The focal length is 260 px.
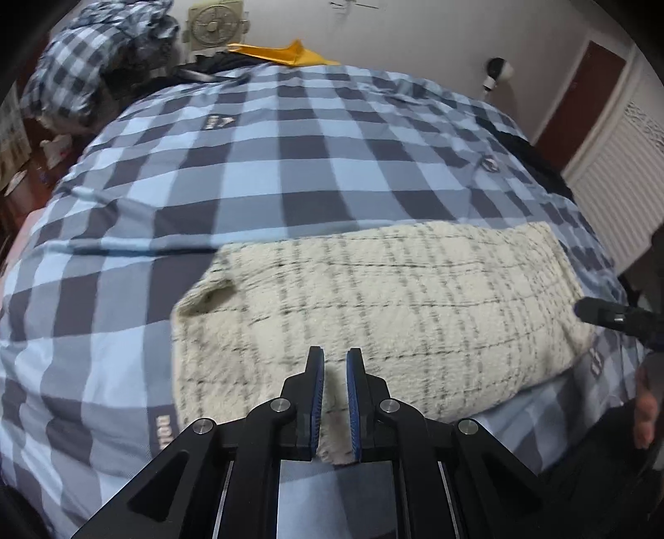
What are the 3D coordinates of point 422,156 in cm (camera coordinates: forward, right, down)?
(42.3, 16.5, -25.0)

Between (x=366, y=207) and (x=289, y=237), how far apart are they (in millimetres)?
115

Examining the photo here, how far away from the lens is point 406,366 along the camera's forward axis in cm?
18.3

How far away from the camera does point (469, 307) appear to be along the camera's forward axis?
18.6 cm

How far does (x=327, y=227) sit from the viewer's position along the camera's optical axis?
282 millimetres

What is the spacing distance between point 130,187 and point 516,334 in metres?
0.514

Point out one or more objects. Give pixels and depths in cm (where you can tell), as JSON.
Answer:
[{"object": "thin dark grid", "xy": [394, 307], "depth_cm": 20.3}, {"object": "yellow cloth", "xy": [286, 52]}, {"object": "door", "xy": [581, 95]}, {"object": "blue-and-grey checked bedspread", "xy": [290, 165], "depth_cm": 33.9}, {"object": "box fan", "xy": [213, 25]}]

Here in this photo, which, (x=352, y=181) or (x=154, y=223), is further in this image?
(x=352, y=181)

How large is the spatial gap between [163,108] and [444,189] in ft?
2.235

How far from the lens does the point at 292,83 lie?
1.742ft

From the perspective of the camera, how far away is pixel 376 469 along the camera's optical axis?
17.0 cm

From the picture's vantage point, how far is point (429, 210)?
0.338 meters

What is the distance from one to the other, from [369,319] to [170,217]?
10.05 inches

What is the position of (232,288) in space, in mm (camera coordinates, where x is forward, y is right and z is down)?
(197, -85, 1)

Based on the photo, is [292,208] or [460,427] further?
[292,208]

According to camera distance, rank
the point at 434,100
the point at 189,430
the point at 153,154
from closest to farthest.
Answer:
the point at 189,430 → the point at 153,154 → the point at 434,100

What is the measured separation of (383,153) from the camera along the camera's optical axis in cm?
40.0

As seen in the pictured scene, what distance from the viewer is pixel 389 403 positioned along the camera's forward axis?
87 millimetres
